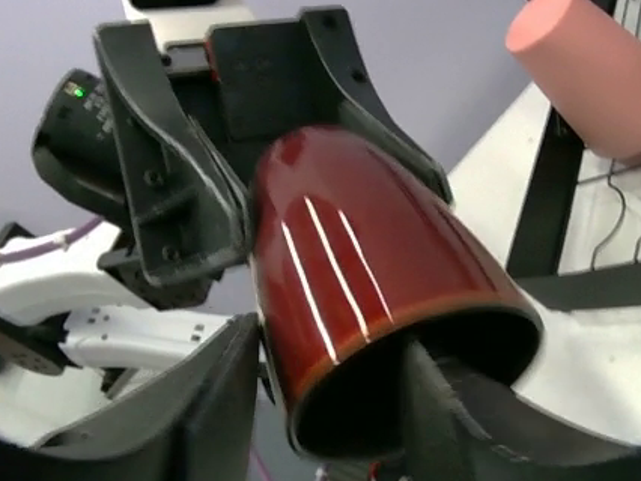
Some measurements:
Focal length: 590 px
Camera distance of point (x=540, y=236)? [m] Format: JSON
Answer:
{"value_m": 0.465}
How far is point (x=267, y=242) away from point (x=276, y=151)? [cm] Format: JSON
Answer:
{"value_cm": 3.8}
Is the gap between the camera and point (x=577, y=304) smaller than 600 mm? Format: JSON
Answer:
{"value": true}
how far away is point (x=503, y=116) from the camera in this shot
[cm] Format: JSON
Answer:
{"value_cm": 69.7}
